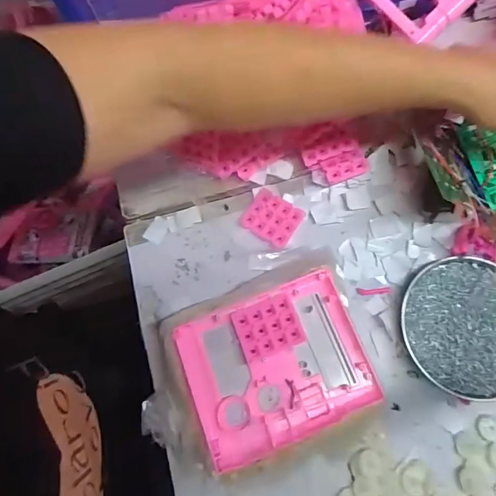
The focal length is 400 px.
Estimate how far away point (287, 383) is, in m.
0.37
